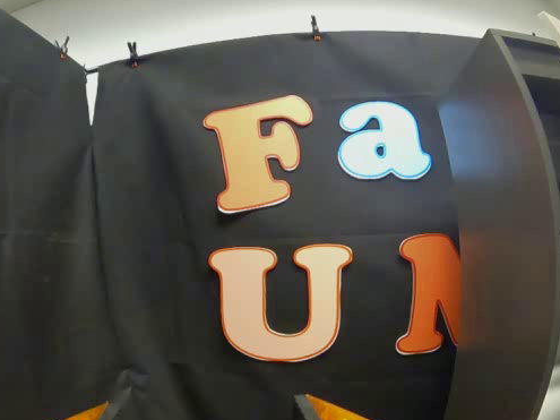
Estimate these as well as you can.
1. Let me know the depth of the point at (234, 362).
The point at (234, 362) sits 33.3 in from the camera.
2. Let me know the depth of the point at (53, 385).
The point at (53, 385) sits 21.7 in from the camera.
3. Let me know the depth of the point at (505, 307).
The point at (505, 307) sits 18.6 in from the camera.
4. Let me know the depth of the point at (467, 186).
The point at (467, 186) sits 24.6 in from the camera.
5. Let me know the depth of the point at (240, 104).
The point at (240, 104) sits 38.3 in from the camera.
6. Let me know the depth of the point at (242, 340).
The point at (242, 340) sits 33.6 in from the camera.
